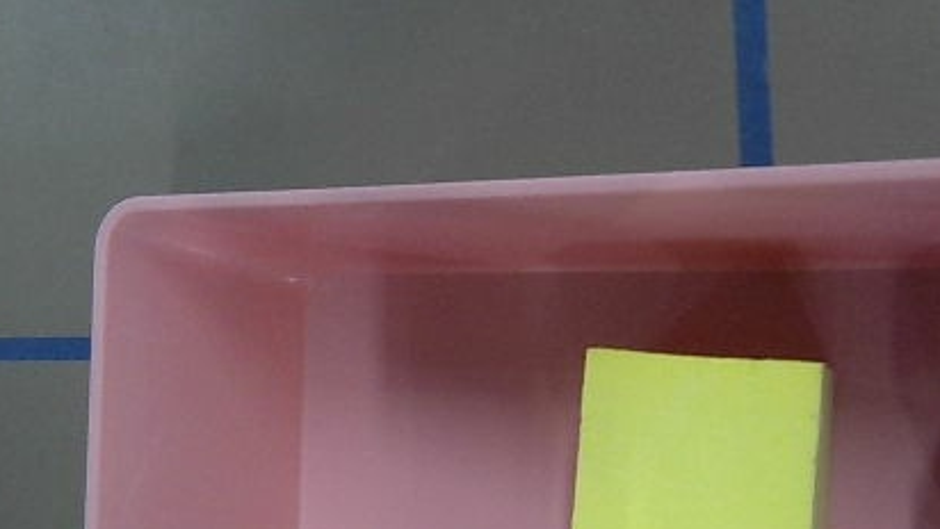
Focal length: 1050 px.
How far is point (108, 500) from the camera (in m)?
0.301
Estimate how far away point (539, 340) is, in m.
0.351
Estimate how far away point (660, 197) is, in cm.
24.6
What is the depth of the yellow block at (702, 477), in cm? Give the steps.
Physical size ~ 6.1 cm
Opposite edges: (579, 468), (820, 487)
Apparent size = sqrt((820 - 579)**2 + (487 - 468)**2) = 242 px
Distance from the camera = focal length * physical size / apparent size = 1050 * 6.1 / 242 = 26.5 cm
